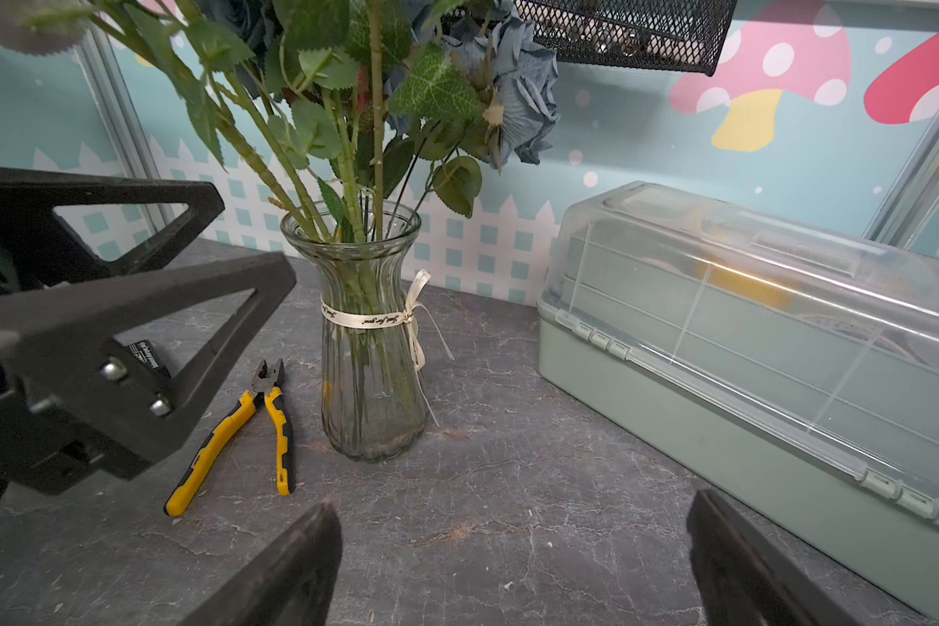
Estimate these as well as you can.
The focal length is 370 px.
Query: What is the distance that the fingertips are from the pliers at (x=267, y=373)? Use mm. Reply in plain English.
Result: approx 447mm
Query: To aim straight at the stem at (x=378, y=157), how far up or down in the gripper frame should the gripper travel? Use mm. Reply in plain English.
Result: Jog 69mm up.
Query: What's the remaining forward stroke to the vase at (x=374, y=407)? Use mm. Reply in plain English.
Result: Something like 198mm.
Query: hmm, the stem at (x=378, y=157)... left of my hand or right? Reply in plain English.
Result: The stem at (x=378, y=157)? left.
Query: The gripper tips — how far from the large translucent plastic box at (x=855, y=354)? Use mm. Reply in plain English.
Result: That's about 309mm.
Query: Distance the end effector must still advance to draw even with the stem at (x=378, y=157)? Use mm. Reply in plain English.
Result: About 193mm along the axis.
